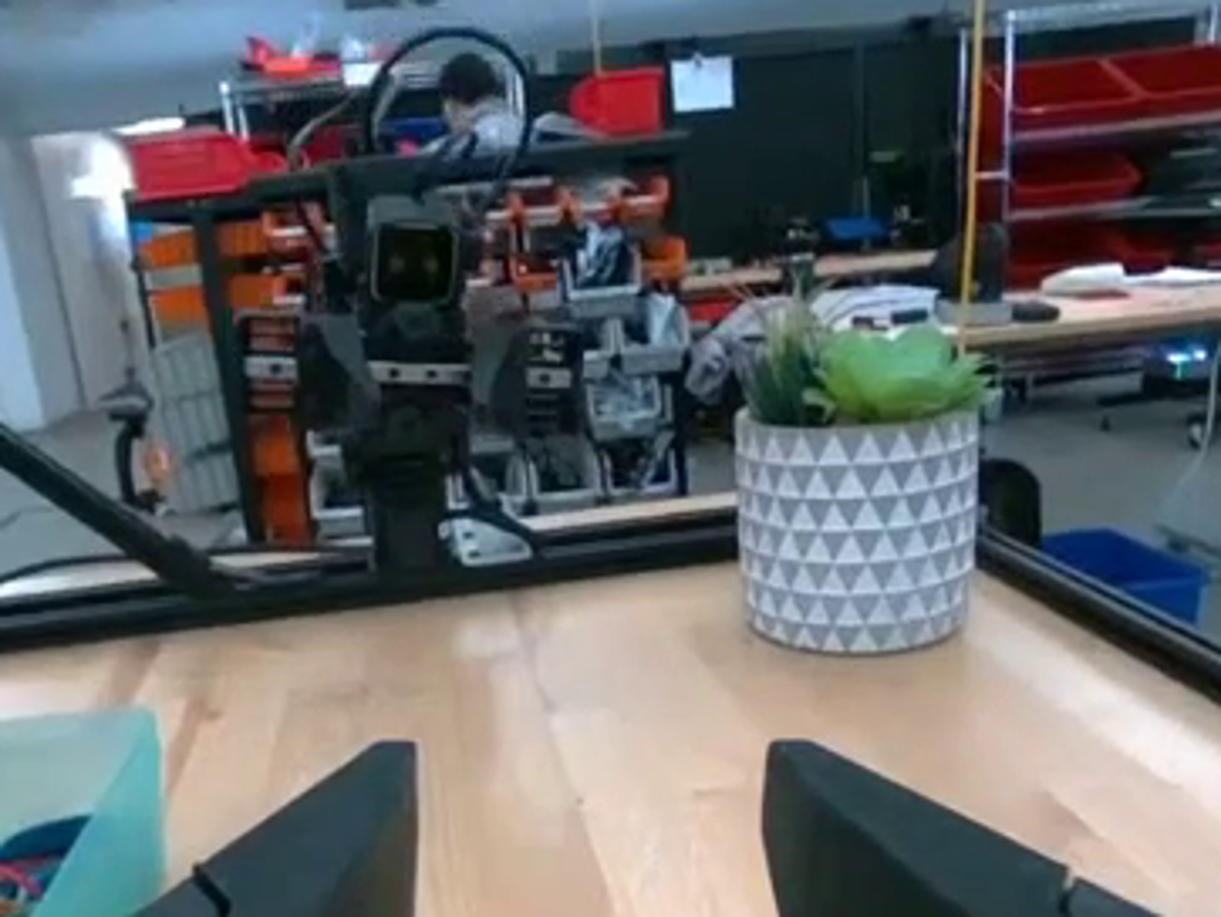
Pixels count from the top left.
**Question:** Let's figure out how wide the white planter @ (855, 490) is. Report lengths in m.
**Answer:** 0.121

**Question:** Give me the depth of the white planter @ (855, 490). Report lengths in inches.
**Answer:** 22.1

